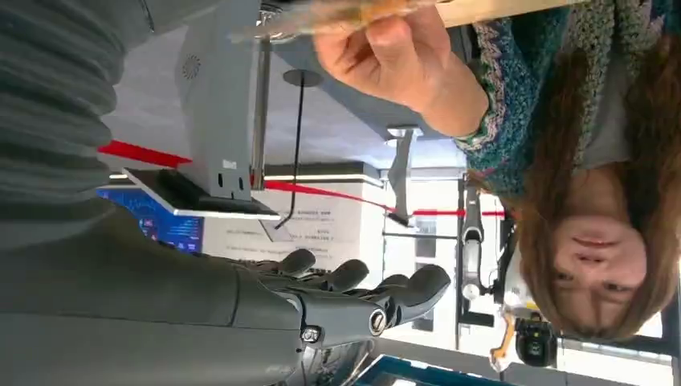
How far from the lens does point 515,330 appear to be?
1837 mm

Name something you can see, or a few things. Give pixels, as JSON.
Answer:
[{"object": "card", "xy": [321, 16]}]

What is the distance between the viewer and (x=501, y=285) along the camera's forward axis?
6.018ft

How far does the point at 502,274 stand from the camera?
185.5 centimetres

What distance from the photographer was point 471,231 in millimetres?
1903
